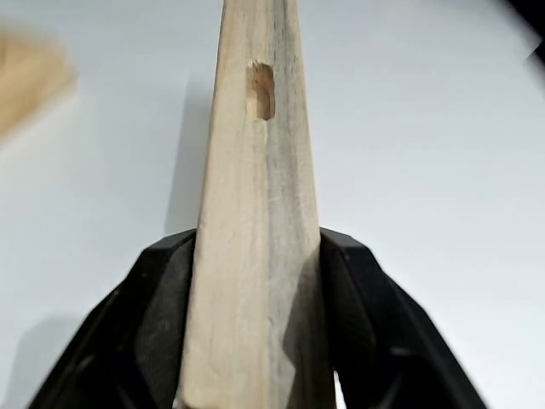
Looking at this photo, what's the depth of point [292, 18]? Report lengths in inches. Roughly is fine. Close to 5 inches.
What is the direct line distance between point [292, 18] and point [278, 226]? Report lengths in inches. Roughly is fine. approx 5 inches
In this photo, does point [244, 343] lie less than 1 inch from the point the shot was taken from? no
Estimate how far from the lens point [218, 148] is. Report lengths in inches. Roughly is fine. Roughly 4 inches from the viewpoint.
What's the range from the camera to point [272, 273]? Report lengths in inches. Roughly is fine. It's about 3 inches away.
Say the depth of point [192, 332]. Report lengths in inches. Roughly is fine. Around 3 inches.
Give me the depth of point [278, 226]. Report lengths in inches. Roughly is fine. About 3 inches from the camera.
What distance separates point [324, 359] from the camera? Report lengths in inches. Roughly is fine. It's roughly 3 inches from the lens.
